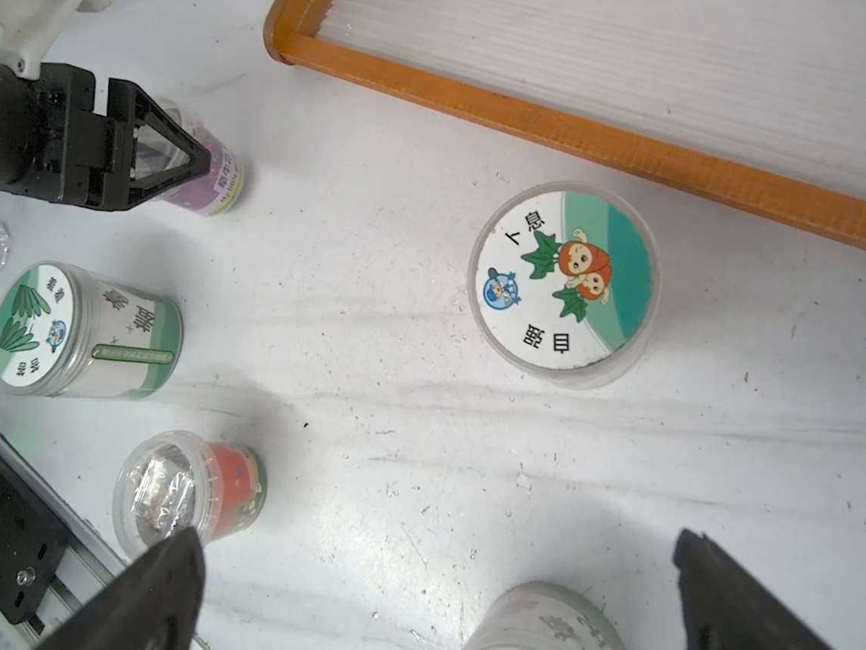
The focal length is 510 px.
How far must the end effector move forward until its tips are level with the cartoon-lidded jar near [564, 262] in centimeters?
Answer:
14.1 centimetres
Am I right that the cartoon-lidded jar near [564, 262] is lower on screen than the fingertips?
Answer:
No
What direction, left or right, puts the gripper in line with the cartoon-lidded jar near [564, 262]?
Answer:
Right
